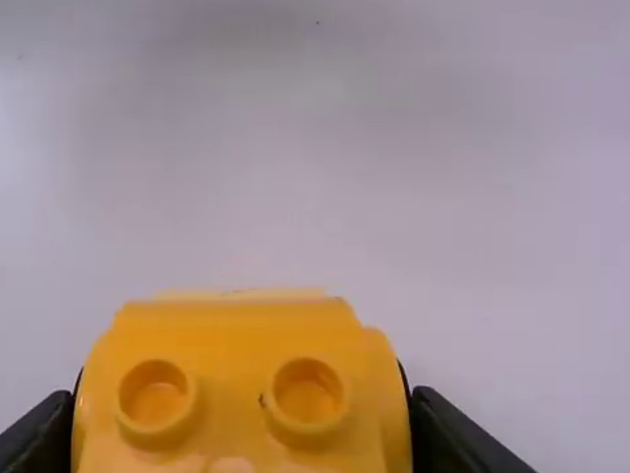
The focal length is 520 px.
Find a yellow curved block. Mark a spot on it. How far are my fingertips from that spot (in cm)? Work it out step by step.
Where the fingertips would meet: pixel (244, 420), depth ≈ 9.5 cm
Yellow curved block: pixel (241, 416), depth ≈ 7.1 cm
Forward = object depth − fingertip depth = 7.1 − 9.5 = -2.4 cm
Right of the fingertips ≈ -0.1 cm
Down from the fingertips ≈ -0.9 cm
Straight-line distance = √(forward² + right² + down²) = √((-2.4)² + (-0.1)² + (-0.9)²) = 2.6 cm
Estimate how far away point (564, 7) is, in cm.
24.7
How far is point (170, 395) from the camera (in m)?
0.074
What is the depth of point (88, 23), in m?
0.257
